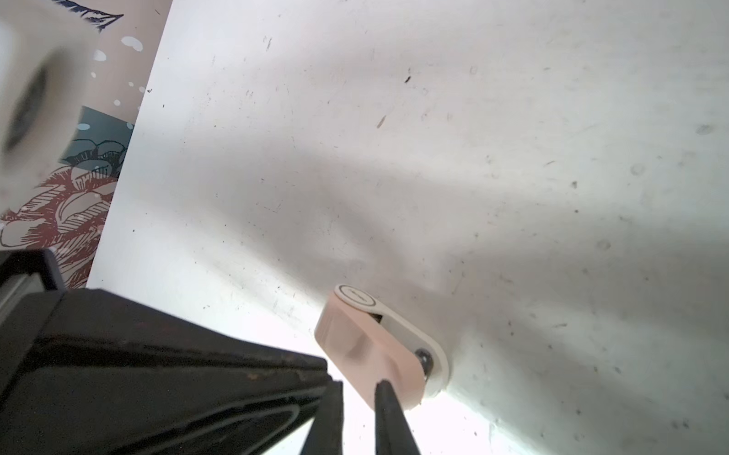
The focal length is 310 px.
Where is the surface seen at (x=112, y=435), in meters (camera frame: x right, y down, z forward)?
(-0.054, 0.041, 0.065)

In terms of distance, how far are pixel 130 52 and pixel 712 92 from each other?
645 millimetres

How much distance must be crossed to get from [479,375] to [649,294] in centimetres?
6.8

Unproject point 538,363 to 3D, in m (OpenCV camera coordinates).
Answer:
(0.070, 0.051, 0.126)

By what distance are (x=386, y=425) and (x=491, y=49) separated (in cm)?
16.3

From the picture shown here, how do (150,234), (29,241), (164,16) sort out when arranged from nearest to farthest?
(150,234), (29,241), (164,16)

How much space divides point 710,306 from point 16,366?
19.2 cm

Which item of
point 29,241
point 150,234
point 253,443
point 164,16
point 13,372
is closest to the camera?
point 13,372

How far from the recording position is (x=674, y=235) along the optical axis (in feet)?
0.358

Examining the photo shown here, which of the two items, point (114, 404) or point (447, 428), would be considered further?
point (447, 428)

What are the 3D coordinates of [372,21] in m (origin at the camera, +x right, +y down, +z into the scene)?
(0.005, -0.131, 0.205)

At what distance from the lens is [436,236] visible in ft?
0.516

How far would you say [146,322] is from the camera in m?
0.088

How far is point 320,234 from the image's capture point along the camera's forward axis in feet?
0.662

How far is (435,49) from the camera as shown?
6.86 inches

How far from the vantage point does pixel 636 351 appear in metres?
0.111

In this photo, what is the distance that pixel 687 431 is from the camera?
0.102m

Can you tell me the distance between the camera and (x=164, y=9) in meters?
0.487

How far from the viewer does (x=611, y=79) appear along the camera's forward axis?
12.6cm

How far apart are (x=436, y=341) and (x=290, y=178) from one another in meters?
0.146

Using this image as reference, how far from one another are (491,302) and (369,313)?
0.056 m

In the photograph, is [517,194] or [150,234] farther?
[150,234]
